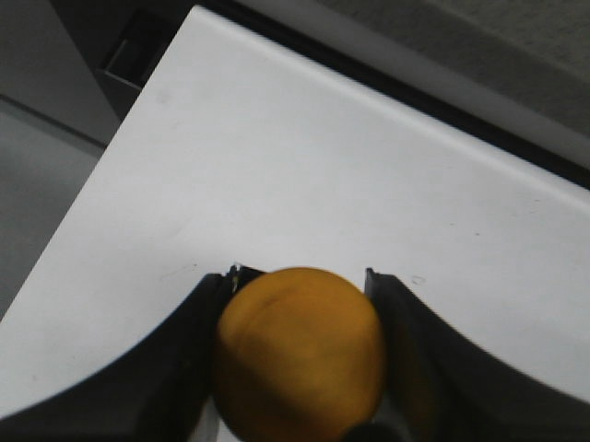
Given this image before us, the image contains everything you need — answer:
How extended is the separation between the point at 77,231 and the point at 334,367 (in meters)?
0.25

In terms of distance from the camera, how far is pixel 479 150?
0.34 meters

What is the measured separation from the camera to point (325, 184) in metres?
0.32

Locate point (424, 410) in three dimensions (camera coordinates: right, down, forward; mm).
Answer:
(23, 37, 81)

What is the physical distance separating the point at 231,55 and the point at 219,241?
0.454ft

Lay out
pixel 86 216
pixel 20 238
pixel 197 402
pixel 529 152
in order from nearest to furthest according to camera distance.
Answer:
pixel 197 402 → pixel 86 216 → pixel 529 152 → pixel 20 238

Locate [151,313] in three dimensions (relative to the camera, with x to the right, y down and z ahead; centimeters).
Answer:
(-9.0, 7.1, 28.5)

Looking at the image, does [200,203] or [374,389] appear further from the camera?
[200,203]

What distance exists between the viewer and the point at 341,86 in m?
0.34

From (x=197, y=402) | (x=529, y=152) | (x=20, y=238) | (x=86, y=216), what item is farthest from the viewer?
(x=20, y=238)

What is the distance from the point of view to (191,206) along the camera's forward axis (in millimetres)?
304

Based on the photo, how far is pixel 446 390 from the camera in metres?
0.07

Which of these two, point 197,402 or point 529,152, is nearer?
point 197,402

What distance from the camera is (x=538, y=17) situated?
252 millimetres

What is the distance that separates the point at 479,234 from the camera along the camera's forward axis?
32.2 cm

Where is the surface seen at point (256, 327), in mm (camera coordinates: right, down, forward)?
(-8, 27, 97)

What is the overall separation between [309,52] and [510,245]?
0.20m

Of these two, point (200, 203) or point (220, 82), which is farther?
point (220, 82)

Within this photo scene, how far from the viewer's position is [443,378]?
7.4 cm

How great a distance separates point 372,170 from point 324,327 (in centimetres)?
23.8

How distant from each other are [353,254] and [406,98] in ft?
0.41

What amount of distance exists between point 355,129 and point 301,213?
2.96 inches

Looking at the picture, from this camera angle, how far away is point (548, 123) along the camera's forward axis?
294 mm
